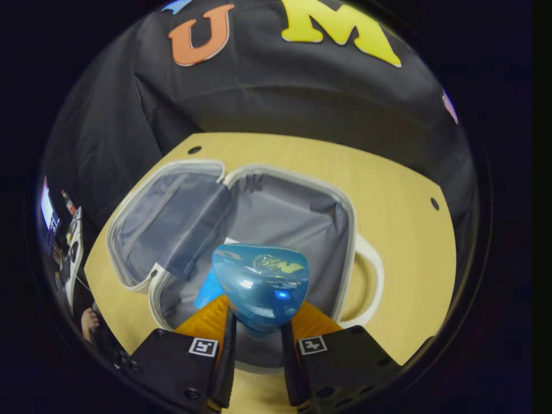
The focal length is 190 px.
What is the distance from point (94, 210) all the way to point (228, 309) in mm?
877

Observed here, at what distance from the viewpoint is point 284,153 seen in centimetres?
49.9

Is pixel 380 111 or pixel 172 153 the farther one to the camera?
pixel 172 153

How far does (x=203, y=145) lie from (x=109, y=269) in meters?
0.494

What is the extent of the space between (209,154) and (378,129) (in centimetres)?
53.8

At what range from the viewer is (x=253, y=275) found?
0.088 m

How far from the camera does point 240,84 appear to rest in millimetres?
434

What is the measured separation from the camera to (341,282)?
0.205 meters

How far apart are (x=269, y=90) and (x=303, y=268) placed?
58.0cm

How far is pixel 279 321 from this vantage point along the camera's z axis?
3.38 inches

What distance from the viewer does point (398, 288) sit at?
235 mm

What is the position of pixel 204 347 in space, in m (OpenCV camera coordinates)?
(-0.029, 0.069, 0.054)

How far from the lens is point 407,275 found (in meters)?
0.249

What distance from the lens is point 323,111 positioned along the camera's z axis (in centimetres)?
52.4

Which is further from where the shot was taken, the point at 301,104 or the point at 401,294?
the point at 301,104

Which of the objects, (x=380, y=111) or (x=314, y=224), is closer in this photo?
(x=314, y=224)

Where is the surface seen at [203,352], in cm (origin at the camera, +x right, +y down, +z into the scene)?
(-2.8, 6.8, 5.0)
